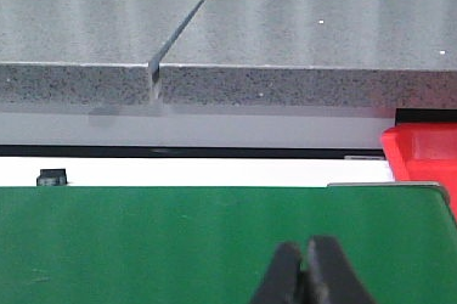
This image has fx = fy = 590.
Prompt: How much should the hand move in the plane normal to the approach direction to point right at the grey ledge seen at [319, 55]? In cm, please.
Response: Right by 1.6 centimetres; down by 5.9 centimetres.

